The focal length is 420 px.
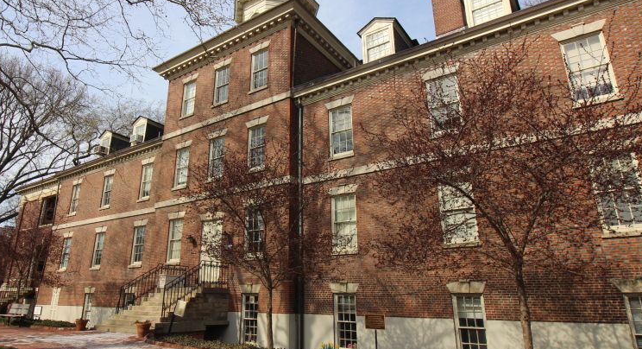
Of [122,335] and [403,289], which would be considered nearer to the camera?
[403,289]

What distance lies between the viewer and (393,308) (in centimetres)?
1329

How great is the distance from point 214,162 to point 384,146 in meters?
7.41

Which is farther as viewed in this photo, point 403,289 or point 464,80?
point 403,289

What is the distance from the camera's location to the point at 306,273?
1421cm

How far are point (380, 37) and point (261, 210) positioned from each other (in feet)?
30.6

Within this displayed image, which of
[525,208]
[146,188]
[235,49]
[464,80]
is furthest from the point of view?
[146,188]

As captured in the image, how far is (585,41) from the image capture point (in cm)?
1252

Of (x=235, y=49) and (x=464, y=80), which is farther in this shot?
(x=235, y=49)

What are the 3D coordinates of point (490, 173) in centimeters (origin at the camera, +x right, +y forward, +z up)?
(354, 930, 4)

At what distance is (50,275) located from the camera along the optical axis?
22.9m

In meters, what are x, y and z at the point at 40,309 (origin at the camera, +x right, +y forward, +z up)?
(-16.22, 23.20, -7.82)

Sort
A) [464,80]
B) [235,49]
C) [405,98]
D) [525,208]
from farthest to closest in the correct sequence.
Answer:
1. [235,49]
2. [405,98]
3. [464,80]
4. [525,208]

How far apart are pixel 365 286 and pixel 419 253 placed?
191 inches

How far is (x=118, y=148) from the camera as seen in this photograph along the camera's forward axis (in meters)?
28.9

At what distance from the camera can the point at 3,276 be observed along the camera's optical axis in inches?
967

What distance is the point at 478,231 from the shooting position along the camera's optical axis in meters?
11.0

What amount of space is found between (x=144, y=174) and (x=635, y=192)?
22.3 metres

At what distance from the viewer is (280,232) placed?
13022 millimetres

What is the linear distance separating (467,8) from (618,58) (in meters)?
5.77

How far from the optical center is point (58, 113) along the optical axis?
32.8 feet

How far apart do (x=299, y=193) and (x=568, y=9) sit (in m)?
9.95

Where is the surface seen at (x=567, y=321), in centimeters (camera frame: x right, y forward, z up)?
(588, 1093, -353)
